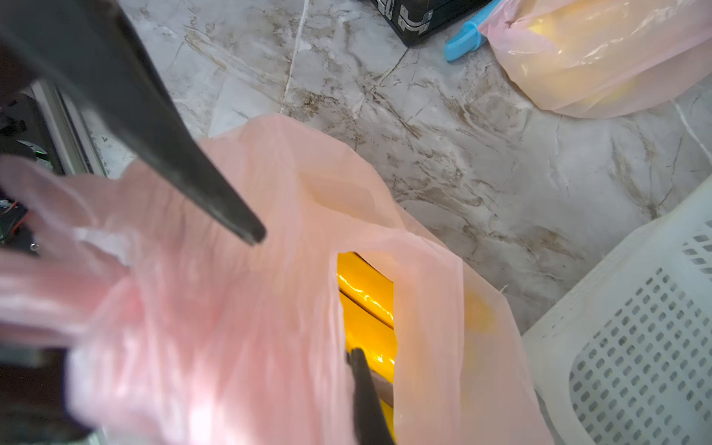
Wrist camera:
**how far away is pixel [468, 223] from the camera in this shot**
10.7 in

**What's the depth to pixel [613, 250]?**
9.9 in

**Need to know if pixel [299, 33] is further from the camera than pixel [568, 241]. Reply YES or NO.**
YES

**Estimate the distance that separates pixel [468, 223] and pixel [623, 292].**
5.1 in

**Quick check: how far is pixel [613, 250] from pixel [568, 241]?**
1.5 in

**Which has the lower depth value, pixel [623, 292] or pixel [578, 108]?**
pixel [623, 292]

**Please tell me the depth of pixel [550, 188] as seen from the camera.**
11.0 in

